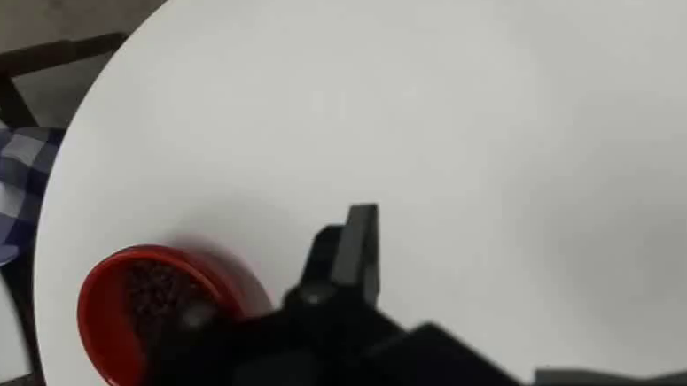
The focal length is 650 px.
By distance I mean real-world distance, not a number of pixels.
The straight-line distance between the point at [566, 342] and the point at [171, 21] is 42.3 centimeters.
The additional distance from the camera to the point at [112, 353], beyond the point at [207, 12], is 9.0 centimeters.
Of the point at [638, 202] and the point at [192, 235], the one nearer the lens is the point at [638, 202].
From the viewpoint of this photo, the point at [566, 342] is 53.0 centimeters away.
distance from the point at [192, 235] to the point at [112, 353] is roughly 12.8 centimeters
The 3D distance between the point at [638, 202] and the point at [207, 12] comes to 37.3 centimeters.
